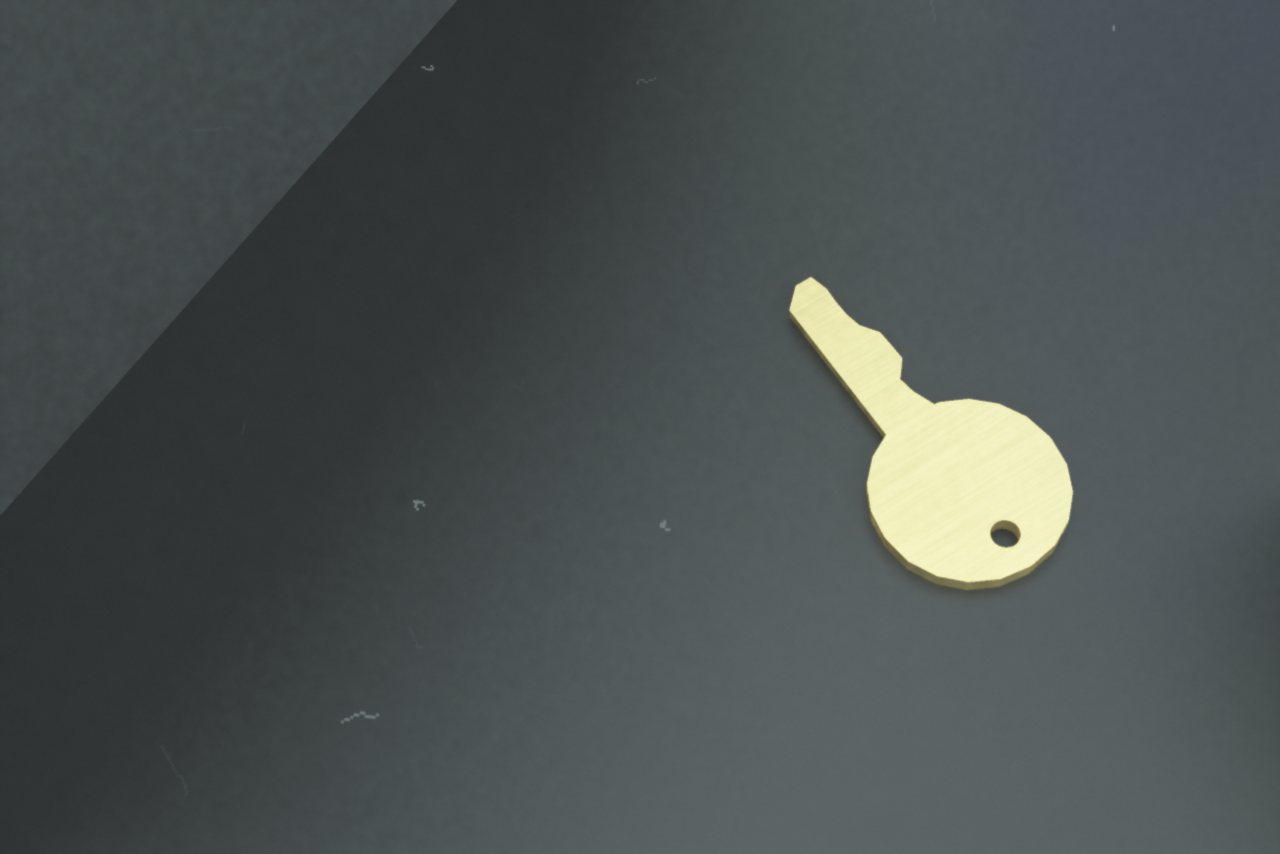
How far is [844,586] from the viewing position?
0.629 feet

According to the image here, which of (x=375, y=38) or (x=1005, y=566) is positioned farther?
(x=375, y=38)

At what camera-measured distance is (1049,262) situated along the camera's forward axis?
210mm

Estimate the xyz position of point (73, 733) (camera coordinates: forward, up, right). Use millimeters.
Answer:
(197, -42, -78)

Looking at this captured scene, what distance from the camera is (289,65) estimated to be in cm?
22.1

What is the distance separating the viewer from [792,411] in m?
0.205

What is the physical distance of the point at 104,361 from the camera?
21.7 centimetres

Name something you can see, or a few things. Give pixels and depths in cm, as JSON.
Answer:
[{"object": "key", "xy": [943, 462], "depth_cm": 19.5}]

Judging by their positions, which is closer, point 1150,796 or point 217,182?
point 1150,796

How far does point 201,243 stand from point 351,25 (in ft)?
0.140

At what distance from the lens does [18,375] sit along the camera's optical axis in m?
0.204

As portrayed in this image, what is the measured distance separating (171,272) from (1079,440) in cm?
13.8

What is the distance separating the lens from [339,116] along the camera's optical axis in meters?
0.237

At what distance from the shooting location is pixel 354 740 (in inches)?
7.51

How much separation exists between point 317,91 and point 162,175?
0.032 meters

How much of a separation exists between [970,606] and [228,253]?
0.422 feet

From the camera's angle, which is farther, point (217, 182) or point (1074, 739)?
point (217, 182)

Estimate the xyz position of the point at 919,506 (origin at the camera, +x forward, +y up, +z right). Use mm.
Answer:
(192, -11, 38)
